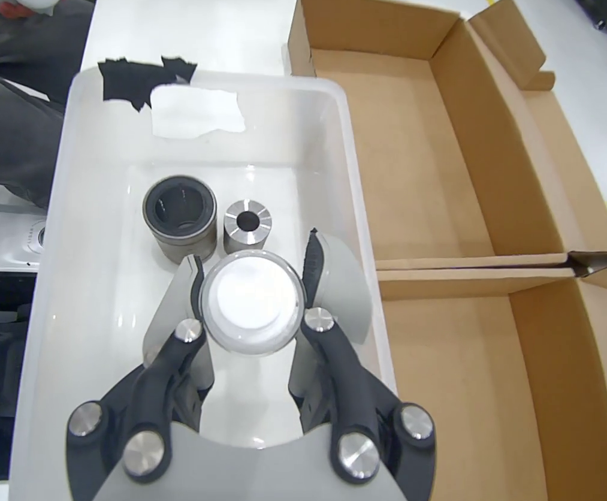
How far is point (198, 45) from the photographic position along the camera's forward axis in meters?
0.34

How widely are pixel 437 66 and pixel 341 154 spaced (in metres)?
0.31

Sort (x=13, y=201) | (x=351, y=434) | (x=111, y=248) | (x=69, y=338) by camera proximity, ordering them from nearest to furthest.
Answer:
(x=351, y=434), (x=69, y=338), (x=111, y=248), (x=13, y=201)

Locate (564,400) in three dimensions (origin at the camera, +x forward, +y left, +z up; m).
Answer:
(0.267, -0.237, -0.135)

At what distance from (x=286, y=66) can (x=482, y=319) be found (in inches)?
14.40

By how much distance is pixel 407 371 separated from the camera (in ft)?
0.88

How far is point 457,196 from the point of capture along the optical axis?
0.35m

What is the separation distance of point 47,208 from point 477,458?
68.9 cm

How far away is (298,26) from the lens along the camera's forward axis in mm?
314

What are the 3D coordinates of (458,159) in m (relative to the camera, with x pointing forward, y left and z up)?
(0.371, -0.187, 0.111)

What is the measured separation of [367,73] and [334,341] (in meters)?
0.40

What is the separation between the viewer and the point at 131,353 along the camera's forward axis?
0.706 ft

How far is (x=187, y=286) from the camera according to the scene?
0.336 feet

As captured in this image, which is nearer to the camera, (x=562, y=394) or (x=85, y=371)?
(x=85, y=371)

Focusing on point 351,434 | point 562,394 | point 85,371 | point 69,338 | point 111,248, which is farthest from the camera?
point 562,394

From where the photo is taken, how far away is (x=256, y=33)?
0.37 metres

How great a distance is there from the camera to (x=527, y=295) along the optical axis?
1.002 feet

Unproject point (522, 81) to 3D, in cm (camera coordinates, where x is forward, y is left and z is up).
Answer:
(47.8, -34.8, 26.9)

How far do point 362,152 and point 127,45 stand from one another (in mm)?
306

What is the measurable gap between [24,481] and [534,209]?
1.398 ft

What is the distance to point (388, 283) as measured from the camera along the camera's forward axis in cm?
22.6

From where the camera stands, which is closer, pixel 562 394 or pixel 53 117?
pixel 562 394

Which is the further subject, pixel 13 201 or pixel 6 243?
pixel 13 201
